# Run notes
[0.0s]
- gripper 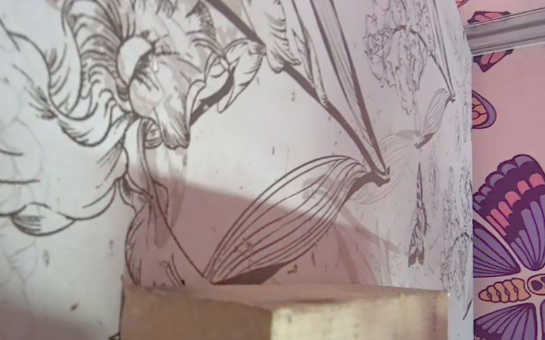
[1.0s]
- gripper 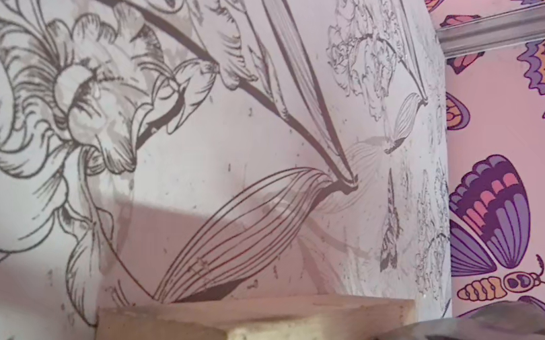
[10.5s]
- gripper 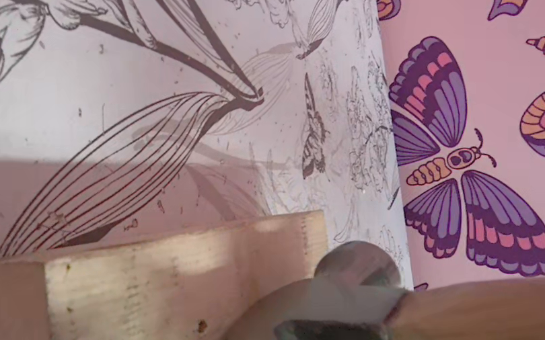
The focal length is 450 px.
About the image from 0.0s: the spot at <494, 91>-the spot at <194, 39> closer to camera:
the spot at <194, 39>
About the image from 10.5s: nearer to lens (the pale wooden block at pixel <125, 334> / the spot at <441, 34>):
the pale wooden block at pixel <125, 334>
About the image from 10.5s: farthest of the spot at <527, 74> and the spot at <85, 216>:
the spot at <527, 74>
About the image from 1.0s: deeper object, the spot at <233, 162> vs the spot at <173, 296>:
the spot at <233, 162>
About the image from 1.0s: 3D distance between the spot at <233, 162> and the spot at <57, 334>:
103 millimeters
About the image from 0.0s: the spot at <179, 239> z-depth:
129 millimeters
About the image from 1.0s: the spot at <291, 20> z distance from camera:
255 millimeters
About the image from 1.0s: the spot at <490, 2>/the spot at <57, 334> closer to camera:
the spot at <57, 334>
